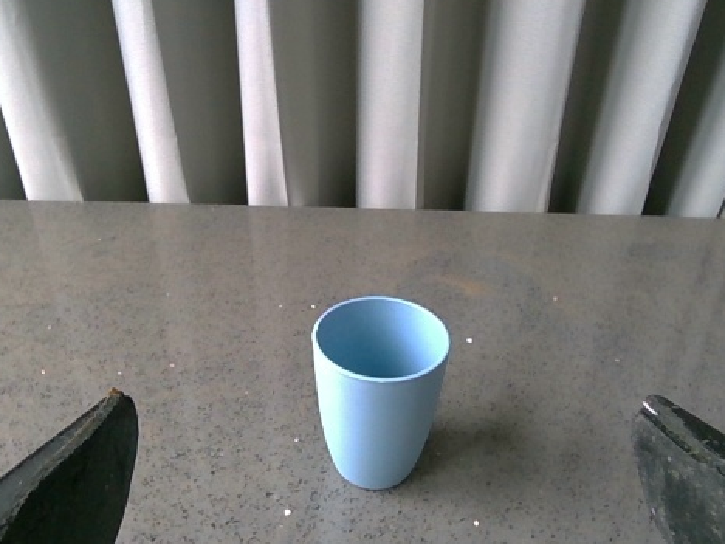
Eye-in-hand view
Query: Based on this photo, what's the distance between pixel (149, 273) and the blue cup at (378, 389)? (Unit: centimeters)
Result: 36.5
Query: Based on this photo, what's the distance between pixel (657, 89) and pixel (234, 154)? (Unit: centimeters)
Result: 46.6
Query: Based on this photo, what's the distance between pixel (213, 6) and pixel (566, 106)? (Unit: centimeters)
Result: 38.7
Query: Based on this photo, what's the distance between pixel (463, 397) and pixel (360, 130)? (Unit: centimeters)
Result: 36.7
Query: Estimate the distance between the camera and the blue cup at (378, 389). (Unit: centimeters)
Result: 32.1
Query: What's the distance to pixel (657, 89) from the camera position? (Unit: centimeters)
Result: 65.4
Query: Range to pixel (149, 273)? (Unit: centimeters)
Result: 60.5
